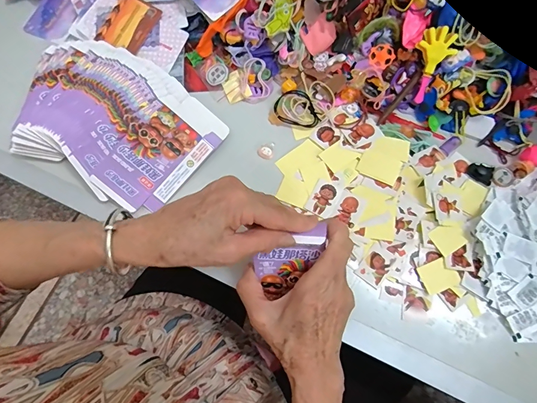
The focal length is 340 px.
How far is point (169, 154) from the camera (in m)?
0.397
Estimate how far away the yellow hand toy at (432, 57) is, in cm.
40.8
